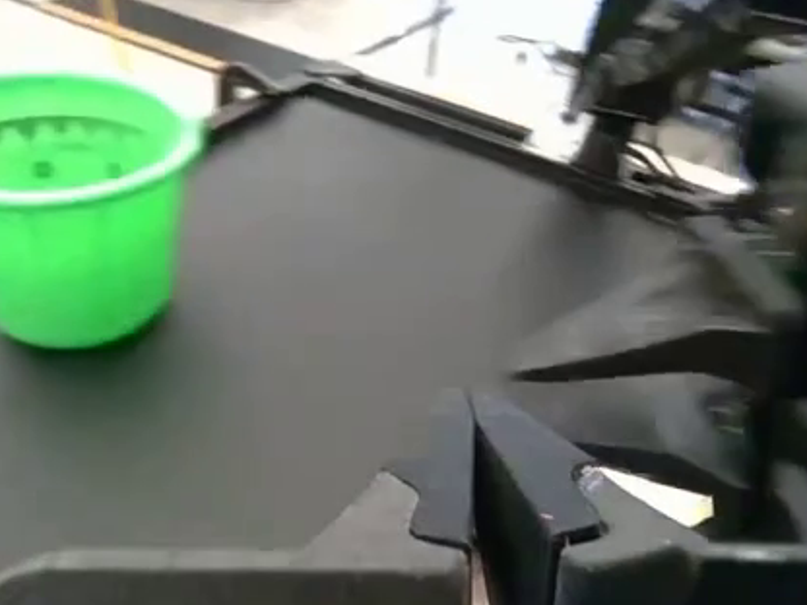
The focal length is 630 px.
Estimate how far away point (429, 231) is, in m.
0.593
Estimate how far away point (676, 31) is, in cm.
52.0
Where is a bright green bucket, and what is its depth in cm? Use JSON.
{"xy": [41, 158], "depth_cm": 42.6}
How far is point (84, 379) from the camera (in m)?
0.392
